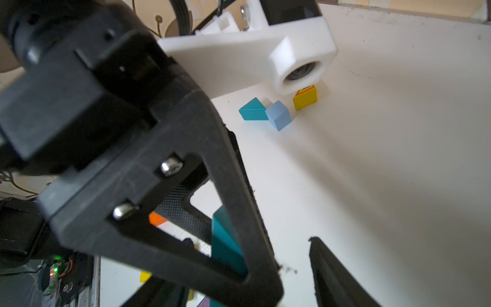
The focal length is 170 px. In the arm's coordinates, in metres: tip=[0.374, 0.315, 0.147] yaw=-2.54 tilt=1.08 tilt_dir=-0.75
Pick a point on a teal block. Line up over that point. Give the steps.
Teal block: pixel (253, 111)
Spot straight below the gripper: (248, 249)
Offset right in the image ≈ -0.035 m (as if seen from straight overhead; perspective puts the point's pixel right of the landing spot)
Offset up in the image ≈ 0.214 m
Image right, in the arm's axes = (cos(yaw), sin(yaw)) = (cos(-2.54), sin(-2.54)) = (-0.824, -0.566)
Image up, in the arm's axes = (-sin(yaw), cos(yaw)) = (0.566, -0.824)
Move = offset right × image right + offset up × image up = -0.035 × (-0.824, -0.566) + 0.214 × (0.566, -0.824) = (0.150, -0.157) m
New position = tip + move = (0.374, 0.315) + (0.150, -0.157) = (0.524, 0.158) m
Distance to move = √(0.150² + (-0.157)²) = 0.217 m
Already lined up (within 0.02 m)? 0.217 ≥ 0.02, so no
